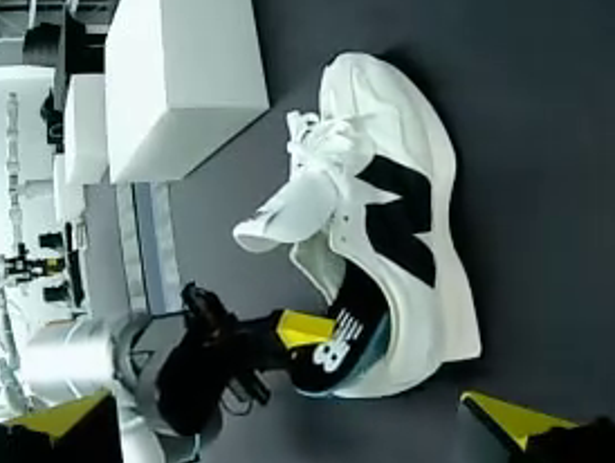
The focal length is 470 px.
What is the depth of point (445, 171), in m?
0.35
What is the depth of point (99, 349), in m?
0.41
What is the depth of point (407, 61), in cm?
39.3
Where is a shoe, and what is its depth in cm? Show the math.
Location: (362, 205)
Endpoints: (239, 242), (448, 213)
Size in the image = √((448 - 239)² + (242 - 213)²) = 211 px
Actual size ≈ 16.4 cm
Depth = focal length · actual size / size in the image = 470 · 16.4 / 211 = 36.5 cm
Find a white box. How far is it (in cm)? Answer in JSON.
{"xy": [182, 52], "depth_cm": 53.9}
